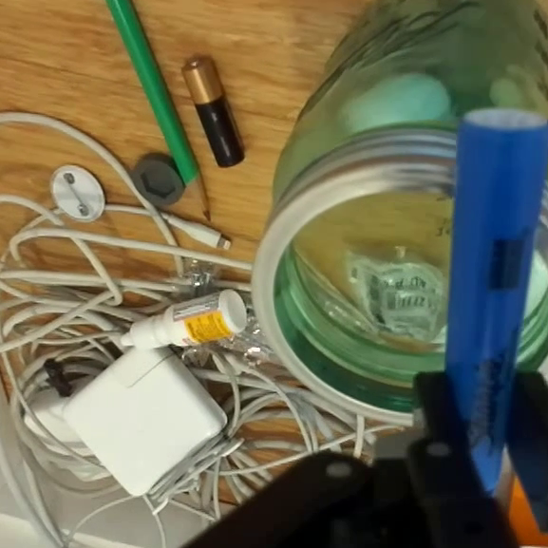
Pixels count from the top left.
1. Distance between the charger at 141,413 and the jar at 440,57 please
approx. 11.5 inches
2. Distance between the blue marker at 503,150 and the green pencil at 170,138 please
approx. 9.8 inches
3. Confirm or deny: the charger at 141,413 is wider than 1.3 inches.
yes
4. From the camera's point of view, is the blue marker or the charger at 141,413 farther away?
the charger
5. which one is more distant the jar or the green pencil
the green pencil
